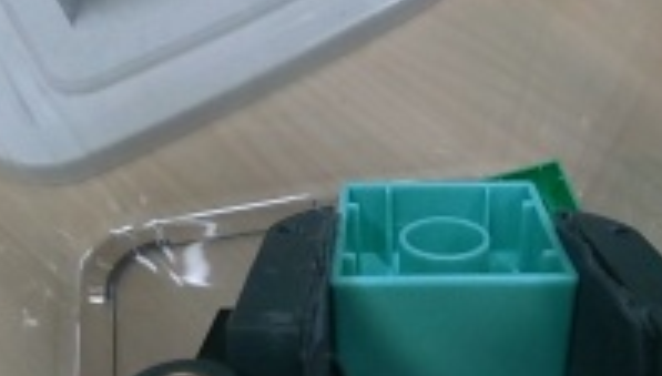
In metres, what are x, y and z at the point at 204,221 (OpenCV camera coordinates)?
(-0.050, 0.014, 0.296)

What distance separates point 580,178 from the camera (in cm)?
27.7

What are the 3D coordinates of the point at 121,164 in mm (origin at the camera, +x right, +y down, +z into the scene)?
(-87, -9, 312)

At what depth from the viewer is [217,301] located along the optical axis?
0.915ft

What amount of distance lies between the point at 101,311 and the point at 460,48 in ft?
0.543

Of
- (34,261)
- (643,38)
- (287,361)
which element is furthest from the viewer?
(34,261)

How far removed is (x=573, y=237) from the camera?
9.0cm

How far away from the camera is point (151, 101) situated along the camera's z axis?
0.255 metres

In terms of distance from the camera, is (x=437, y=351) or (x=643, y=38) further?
(x=643, y=38)

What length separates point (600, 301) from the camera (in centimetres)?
7.8

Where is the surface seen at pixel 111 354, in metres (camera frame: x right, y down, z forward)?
(-0.081, 0.062, 0.272)

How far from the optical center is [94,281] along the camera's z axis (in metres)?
0.287

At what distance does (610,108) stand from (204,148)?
0.543 ft

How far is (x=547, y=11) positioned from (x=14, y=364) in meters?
0.225

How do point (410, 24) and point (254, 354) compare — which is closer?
point (254, 354)

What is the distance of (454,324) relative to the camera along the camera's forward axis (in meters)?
0.088

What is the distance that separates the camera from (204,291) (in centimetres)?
28.1

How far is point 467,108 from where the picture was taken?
277 millimetres

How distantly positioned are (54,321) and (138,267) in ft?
0.117

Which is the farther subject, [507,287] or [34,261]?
[34,261]

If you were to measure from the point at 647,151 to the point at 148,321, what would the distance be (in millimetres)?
189

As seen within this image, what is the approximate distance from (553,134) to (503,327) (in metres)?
0.210

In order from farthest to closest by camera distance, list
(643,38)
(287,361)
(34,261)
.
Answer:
(34,261) > (643,38) > (287,361)
